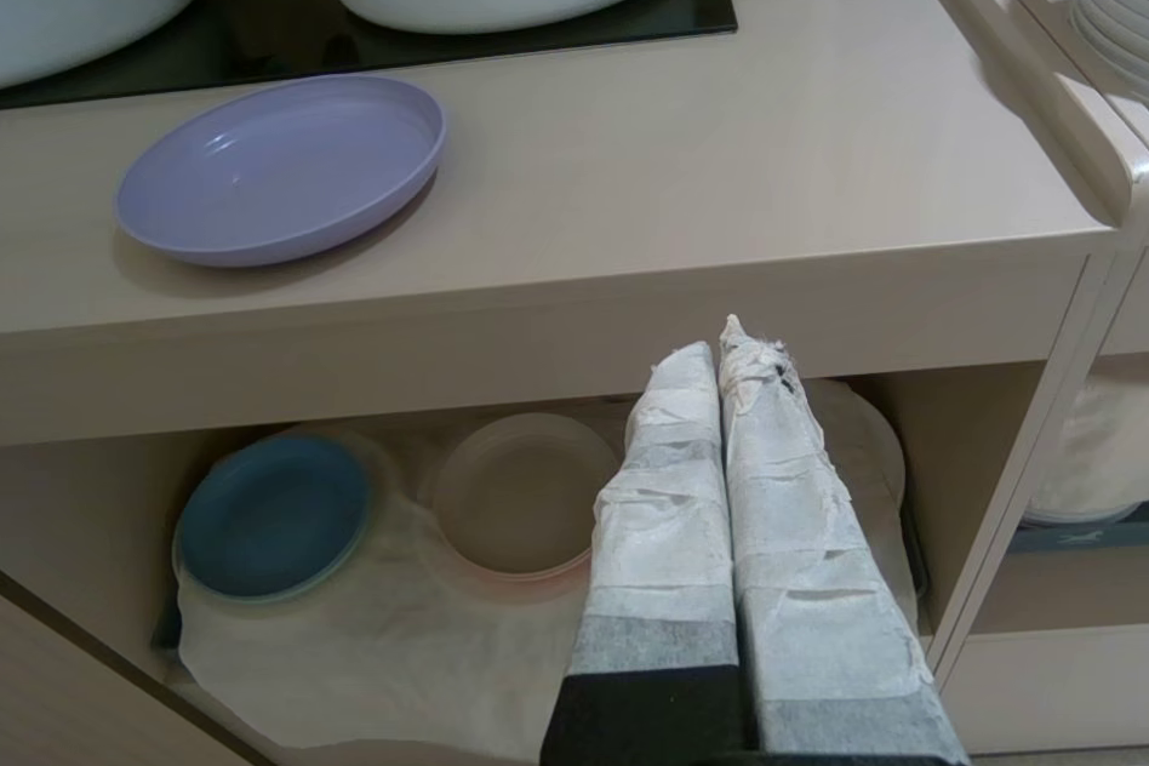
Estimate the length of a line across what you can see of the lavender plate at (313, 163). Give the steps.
Actual size ≈ 19.1 cm
Edges: (123, 227), (443, 120)
Size in pixels = √((443 - 123)² + (227 - 120)²) = 337 px
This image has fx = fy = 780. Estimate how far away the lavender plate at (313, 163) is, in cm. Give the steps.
Distance from the camera = focal length · actual size / size in pixels = 780 · 19.1 / 337 = 44.2 cm
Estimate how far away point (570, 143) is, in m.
0.482
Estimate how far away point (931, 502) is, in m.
0.723
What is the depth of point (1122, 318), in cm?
43.5
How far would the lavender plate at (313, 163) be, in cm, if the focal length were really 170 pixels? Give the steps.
Distance from the camera = focal length · actual size / size in pixels = 170 · 19.1 / 337 = 9.6 cm
